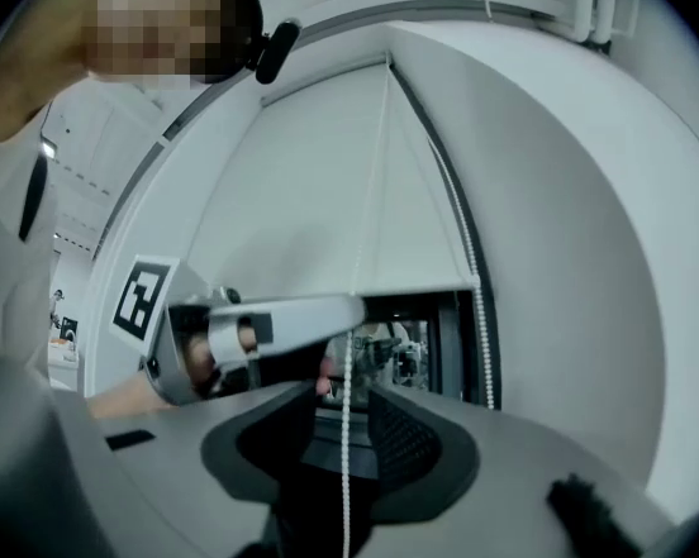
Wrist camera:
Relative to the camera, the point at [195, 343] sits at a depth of 10.3 cm.
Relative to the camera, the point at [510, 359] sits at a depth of 19.0 cm.
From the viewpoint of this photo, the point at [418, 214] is 30.9 cm away.
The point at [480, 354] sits 23.0 cm from the camera.
